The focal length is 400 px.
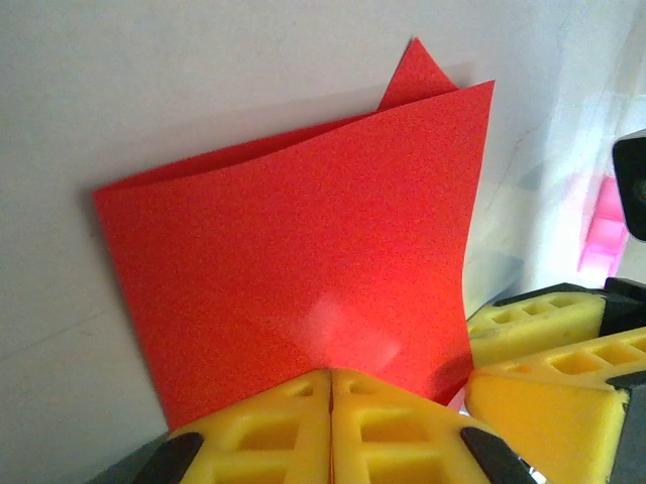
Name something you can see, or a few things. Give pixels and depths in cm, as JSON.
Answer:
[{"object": "thin bright-red folded paper sheet", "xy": [303, 272], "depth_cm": 7.6}]

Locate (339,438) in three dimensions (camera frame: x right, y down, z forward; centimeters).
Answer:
(0.3, 3.1, 6.3)

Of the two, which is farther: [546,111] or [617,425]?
[546,111]

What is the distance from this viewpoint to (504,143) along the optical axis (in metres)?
0.132

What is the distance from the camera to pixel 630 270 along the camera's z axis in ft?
1.827

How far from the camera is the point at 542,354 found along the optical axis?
120mm

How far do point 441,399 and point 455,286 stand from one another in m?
0.042

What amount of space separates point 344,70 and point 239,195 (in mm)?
30

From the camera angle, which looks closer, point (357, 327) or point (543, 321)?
point (357, 327)

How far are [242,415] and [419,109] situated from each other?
0.231 feet

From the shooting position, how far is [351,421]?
0.067 metres

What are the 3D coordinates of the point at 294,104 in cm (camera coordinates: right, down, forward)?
(-0.5, -2.2, 6.4)

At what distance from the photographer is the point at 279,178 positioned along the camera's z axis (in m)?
0.065

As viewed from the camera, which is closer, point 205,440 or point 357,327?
point 205,440

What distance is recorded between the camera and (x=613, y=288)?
16.5 centimetres

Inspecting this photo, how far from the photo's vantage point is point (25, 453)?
0.160 ft

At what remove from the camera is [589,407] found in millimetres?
98

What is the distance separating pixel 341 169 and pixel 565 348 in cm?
9.7
